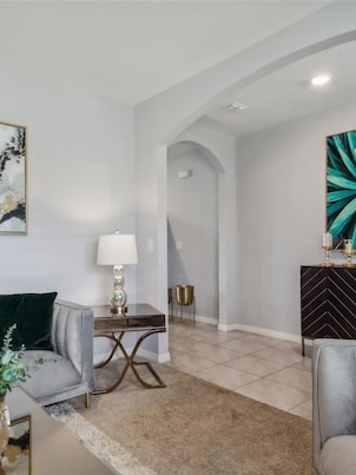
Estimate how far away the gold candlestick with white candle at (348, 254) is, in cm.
372.9
